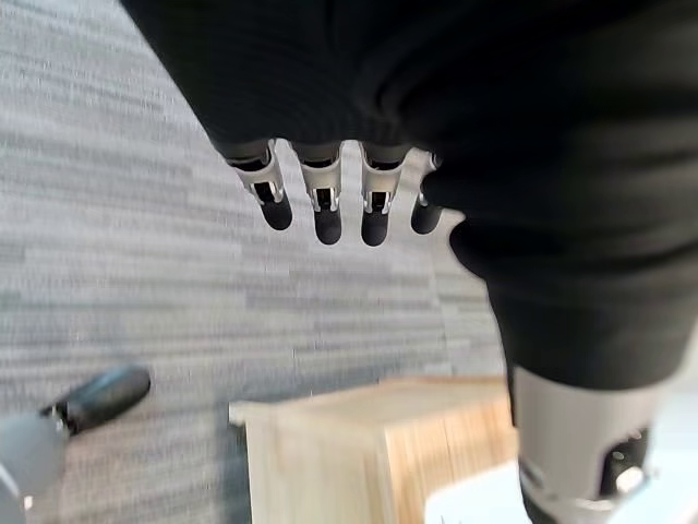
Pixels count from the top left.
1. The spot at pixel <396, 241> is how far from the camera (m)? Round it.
0.83 meters
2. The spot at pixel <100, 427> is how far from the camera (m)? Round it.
0.45 meters
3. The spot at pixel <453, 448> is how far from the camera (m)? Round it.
0.25 meters
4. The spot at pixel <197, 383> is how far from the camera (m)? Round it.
0.52 meters
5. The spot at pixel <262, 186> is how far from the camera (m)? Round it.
0.14 meters
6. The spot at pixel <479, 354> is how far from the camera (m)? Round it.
0.95 meters
